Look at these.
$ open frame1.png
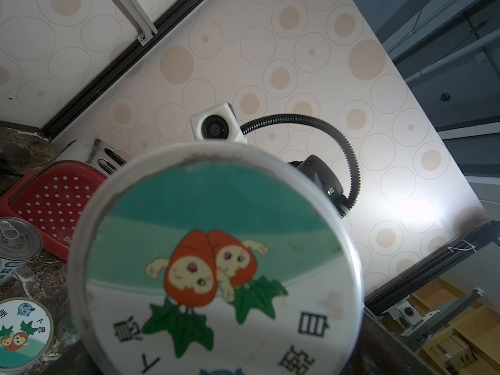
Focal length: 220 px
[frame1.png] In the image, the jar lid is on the left.
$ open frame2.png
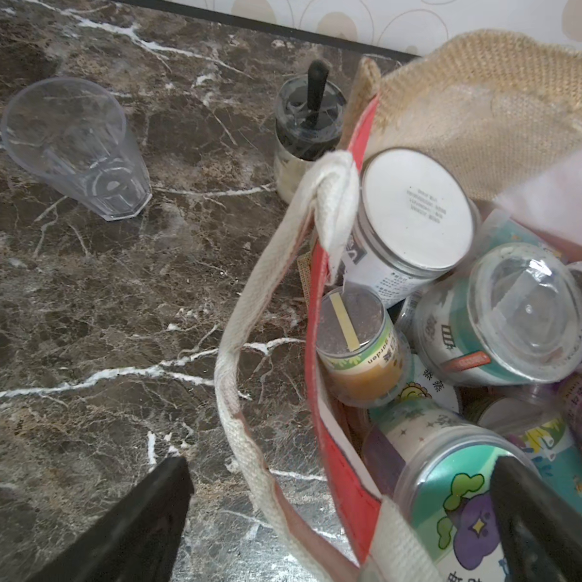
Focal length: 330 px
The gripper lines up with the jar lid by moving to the right.
